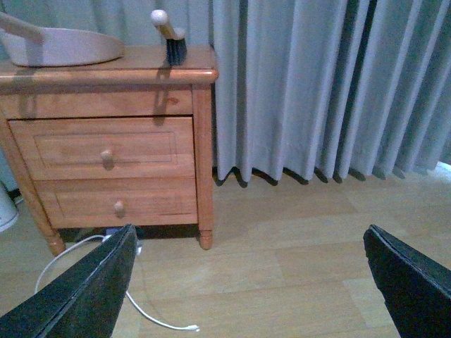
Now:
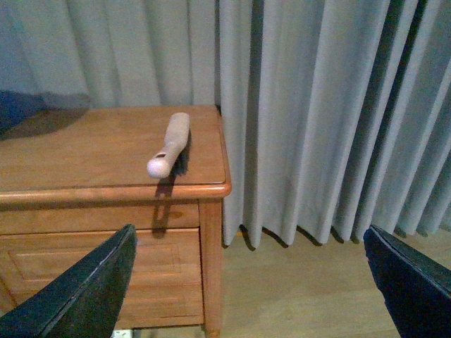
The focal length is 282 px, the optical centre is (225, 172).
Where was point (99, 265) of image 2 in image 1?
on the gripper
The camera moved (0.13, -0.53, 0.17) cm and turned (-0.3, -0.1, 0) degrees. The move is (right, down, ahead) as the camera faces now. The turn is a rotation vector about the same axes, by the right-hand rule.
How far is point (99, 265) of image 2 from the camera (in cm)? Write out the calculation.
Same point in image 1: it moves with the camera, so can't triangulate
Depth ≈ 7.7 cm
